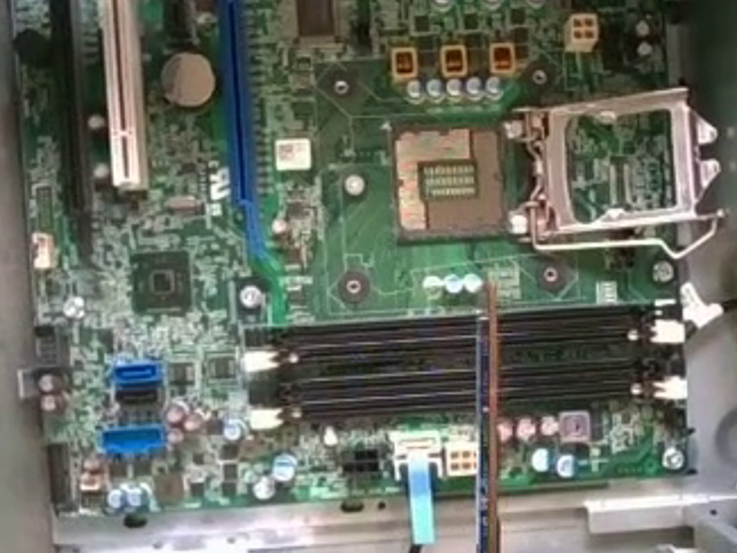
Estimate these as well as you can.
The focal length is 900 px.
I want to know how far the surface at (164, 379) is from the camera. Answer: 34.2 centimeters.
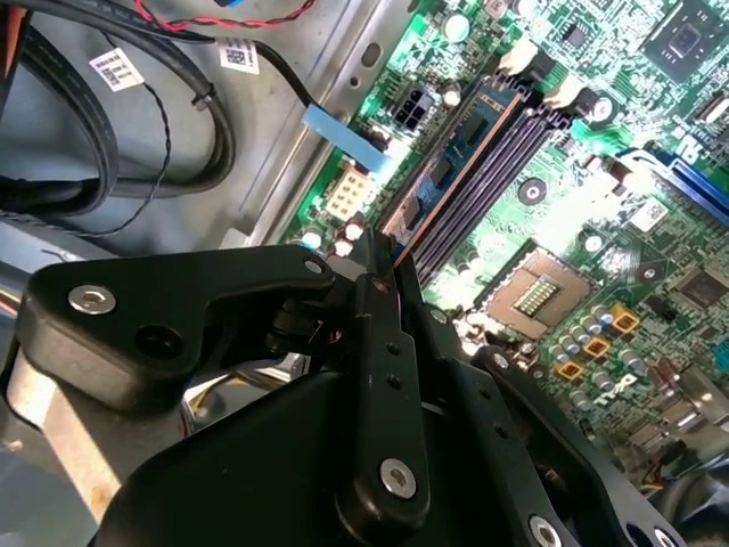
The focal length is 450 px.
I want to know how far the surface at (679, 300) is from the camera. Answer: 22.2 centimeters.
